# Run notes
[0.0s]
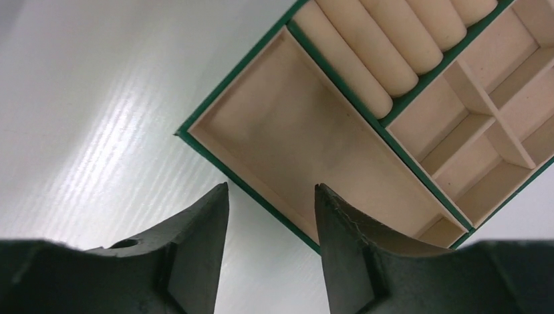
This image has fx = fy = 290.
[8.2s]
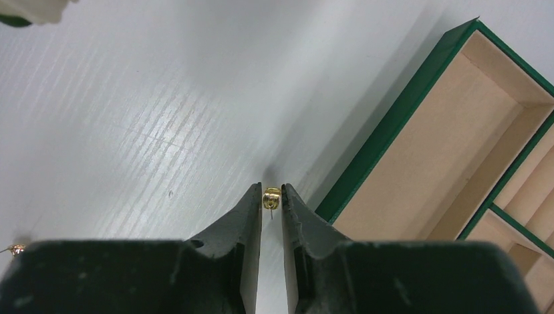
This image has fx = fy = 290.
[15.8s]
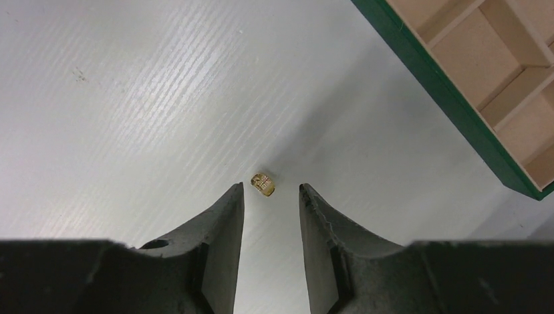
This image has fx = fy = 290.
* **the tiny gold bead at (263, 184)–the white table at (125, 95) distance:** 9.0 cm.
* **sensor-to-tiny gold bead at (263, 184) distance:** 16.7 cm.
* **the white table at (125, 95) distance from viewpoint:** 15.4 cm.
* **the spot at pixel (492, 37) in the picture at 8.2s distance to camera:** 14.2 cm.
